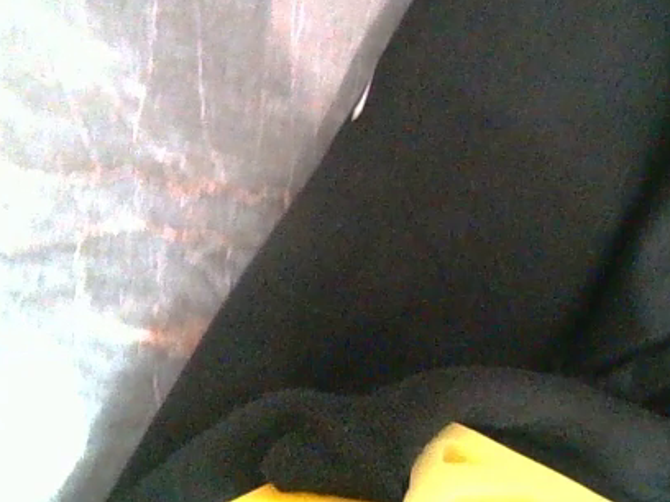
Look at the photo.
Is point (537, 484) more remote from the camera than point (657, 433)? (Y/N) N
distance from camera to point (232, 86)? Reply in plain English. Depth: 4.9 inches.
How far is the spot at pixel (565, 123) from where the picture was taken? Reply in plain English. 5.4 inches, roughly.
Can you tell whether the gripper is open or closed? No, too little of the gripper is in view to tell for sure.
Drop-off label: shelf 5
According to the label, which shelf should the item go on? Shelf 5
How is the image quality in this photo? The image is grainy and soft, with the left side very bright.
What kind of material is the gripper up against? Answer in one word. Fabric
